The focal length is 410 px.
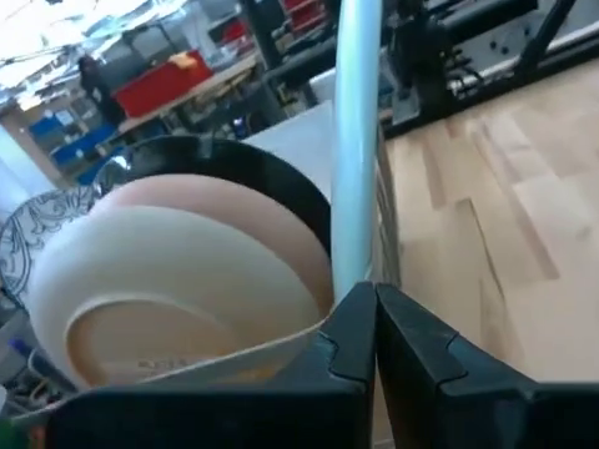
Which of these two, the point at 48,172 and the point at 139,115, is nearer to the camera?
the point at 139,115

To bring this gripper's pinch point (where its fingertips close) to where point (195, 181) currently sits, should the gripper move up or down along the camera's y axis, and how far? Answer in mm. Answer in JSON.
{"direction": "up", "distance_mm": 47}

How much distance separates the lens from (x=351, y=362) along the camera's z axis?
6.2cm

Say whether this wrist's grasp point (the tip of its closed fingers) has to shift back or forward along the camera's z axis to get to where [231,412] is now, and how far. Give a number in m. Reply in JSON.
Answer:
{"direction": "back", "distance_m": 0.073}

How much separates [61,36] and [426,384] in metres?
5.218

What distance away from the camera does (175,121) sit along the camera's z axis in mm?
3477

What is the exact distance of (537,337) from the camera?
0.258 m

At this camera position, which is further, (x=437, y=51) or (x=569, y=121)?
(x=437, y=51)

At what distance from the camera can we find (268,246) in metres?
0.244

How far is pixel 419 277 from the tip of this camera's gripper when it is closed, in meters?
0.277

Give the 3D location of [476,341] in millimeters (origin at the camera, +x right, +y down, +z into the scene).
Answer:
(128, 85, 281)

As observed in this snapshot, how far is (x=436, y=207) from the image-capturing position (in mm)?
450

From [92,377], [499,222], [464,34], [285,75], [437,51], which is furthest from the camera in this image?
[285,75]

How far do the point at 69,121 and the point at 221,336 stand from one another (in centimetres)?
456.8

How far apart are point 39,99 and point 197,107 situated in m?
2.134

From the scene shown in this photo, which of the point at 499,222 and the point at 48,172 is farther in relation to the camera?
the point at 48,172

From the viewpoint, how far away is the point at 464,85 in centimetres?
66.7

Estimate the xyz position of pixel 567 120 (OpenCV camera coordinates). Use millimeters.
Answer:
(328, -128, 464)

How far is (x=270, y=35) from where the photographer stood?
45.10 inches

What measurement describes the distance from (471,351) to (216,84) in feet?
9.312

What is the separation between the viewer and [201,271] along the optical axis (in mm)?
229

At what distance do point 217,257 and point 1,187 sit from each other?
470.1 cm

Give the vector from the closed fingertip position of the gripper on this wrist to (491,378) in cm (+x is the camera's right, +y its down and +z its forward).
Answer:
(0.7, 0.2, -5.2)

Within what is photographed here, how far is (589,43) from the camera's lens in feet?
1.881

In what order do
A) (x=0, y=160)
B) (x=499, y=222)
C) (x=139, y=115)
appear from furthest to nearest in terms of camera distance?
1. (x=0, y=160)
2. (x=139, y=115)
3. (x=499, y=222)

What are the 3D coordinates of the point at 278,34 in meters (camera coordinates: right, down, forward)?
(-0.056, -0.541, 1.162)

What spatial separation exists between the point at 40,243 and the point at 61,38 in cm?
482.2
